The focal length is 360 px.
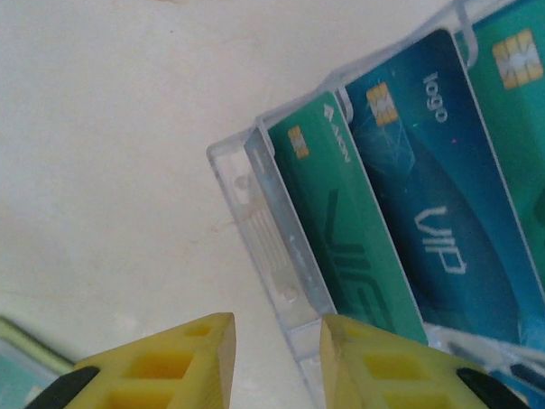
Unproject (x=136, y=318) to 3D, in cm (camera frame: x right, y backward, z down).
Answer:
(-7.1, -18.5, 5.9)

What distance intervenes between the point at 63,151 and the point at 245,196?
9.4cm

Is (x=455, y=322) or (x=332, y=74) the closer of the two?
(x=455, y=322)

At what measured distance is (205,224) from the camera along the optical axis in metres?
0.18

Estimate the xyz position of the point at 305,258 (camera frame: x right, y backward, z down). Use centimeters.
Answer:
(1.7, -18.0, 2.7)

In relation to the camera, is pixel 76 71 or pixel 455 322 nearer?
pixel 455 322

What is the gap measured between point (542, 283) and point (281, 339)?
0.412ft

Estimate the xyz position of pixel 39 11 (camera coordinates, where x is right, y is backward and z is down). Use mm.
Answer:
(-112, -169, -93)

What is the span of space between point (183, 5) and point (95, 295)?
0.15m

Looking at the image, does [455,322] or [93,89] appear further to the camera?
[93,89]

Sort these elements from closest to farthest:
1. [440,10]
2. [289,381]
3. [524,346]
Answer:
[524,346], [440,10], [289,381]

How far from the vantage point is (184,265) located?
0.18m

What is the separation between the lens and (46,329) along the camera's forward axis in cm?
18.6

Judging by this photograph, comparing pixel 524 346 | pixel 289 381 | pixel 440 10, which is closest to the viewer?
pixel 524 346

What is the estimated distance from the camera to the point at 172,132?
17.4 cm

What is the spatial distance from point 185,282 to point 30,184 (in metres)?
0.09

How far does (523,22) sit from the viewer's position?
77mm

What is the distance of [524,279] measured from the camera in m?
0.09

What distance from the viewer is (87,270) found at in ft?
0.60

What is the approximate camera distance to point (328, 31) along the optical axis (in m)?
0.17

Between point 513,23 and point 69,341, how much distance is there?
22.5 cm

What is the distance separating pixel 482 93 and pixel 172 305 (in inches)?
6.42

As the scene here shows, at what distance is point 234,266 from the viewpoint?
18.1cm
